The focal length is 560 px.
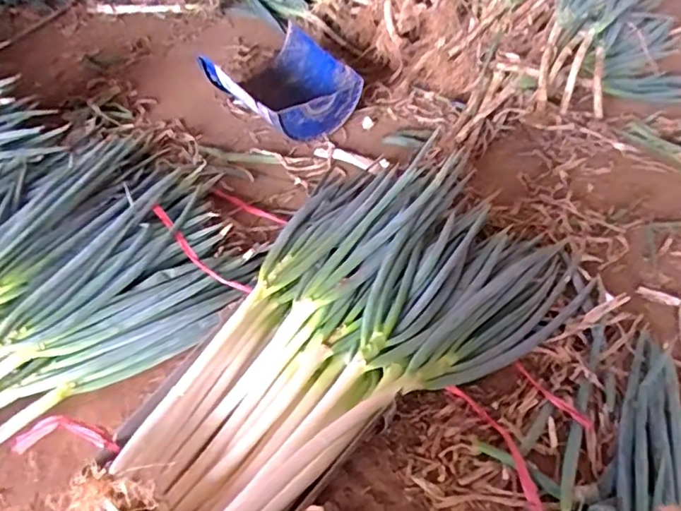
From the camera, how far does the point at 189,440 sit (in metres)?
0.824

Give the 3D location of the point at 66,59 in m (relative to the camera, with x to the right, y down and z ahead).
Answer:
(-0.972, -0.694, 1.966)

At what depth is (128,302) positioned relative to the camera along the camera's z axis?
1029 mm

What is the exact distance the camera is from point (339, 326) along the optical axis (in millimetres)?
919

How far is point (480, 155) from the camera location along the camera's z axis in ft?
4.862

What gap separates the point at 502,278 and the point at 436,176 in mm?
224

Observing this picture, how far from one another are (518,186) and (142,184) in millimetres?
903

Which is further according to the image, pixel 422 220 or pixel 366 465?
pixel 422 220

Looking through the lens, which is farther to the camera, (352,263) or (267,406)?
(352,263)

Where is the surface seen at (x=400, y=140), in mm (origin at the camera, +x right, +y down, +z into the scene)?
(166, -320, 1548)

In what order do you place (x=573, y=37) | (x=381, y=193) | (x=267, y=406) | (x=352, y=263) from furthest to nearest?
(x=573, y=37) → (x=381, y=193) → (x=352, y=263) → (x=267, y=406)

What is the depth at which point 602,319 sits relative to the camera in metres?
1.043

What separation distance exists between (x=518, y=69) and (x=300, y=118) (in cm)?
70.8

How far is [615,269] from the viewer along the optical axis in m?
1.171

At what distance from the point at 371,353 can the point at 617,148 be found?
106.7cm

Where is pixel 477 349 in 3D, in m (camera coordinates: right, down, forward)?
(0.233, 0.159, 0.943)

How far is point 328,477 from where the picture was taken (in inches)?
28.52

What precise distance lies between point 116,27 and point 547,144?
182.4 cm

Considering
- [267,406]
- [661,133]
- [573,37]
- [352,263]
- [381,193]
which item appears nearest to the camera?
[267,406]

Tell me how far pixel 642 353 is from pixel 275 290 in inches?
26.14

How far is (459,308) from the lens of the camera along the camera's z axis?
954 mm

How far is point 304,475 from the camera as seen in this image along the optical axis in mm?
718
